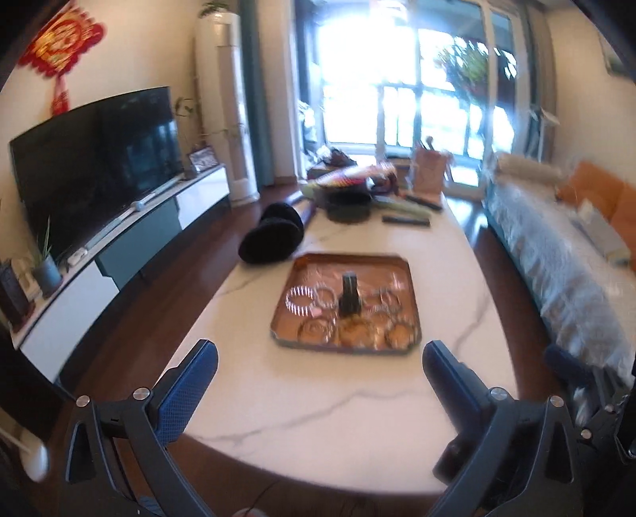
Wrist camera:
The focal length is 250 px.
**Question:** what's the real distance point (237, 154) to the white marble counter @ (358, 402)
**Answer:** 1933 mm.

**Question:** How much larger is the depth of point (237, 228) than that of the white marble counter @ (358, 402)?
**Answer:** 1342 mm.

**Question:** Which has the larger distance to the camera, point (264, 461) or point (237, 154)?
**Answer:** Point (237, 154).

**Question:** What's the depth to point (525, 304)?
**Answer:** 869 mm.

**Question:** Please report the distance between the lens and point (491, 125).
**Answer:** 1553 mm.

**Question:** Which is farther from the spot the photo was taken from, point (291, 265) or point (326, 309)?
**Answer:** Point (291, 265).

